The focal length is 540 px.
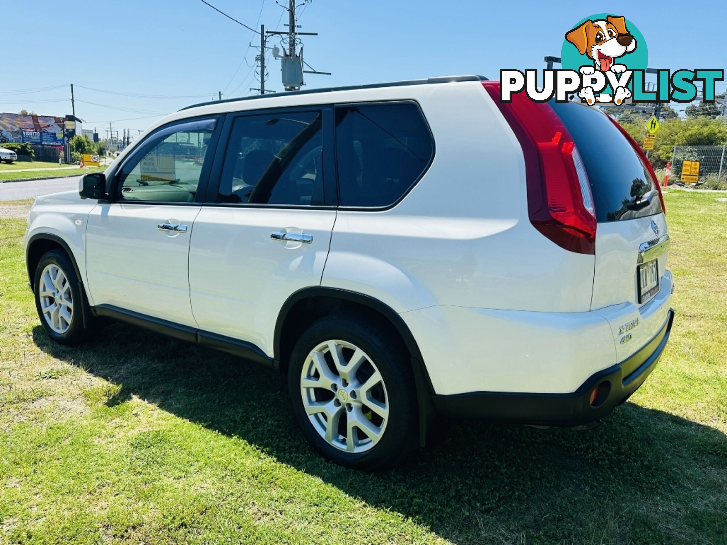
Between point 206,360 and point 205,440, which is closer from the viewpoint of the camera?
point 205,440

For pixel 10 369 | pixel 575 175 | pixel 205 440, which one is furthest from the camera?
pixel 10 369

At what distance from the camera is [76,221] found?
4.22m

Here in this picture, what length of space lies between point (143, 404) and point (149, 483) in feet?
3.11

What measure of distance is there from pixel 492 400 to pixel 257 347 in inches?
57.3

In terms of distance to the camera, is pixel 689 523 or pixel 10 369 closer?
pixel 689 523

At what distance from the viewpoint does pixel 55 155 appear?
197 feet

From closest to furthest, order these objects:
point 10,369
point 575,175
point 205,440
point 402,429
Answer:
point 575,175
point 402,429
point 205,440
point 10,369

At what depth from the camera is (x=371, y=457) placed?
2.76 meters

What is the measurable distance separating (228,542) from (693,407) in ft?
10.00

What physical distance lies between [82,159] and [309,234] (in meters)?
43.6

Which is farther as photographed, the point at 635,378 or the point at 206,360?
the point at 206,360

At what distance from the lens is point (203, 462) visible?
9.62 ft

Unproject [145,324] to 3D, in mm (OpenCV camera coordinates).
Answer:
(-1547, 372, 3857)

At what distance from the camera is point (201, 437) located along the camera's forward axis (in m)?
3.19

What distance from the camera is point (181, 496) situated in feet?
8.67

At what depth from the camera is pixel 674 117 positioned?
41031mm

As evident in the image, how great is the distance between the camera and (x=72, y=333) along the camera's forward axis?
175 inches

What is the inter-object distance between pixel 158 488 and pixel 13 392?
1705 mm

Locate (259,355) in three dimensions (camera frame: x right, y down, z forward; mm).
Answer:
(-613, 490, 3199)

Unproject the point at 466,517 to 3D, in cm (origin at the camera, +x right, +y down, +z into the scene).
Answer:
(48, 113, 252)

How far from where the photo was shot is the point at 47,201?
180 inches

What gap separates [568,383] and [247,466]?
1709mm
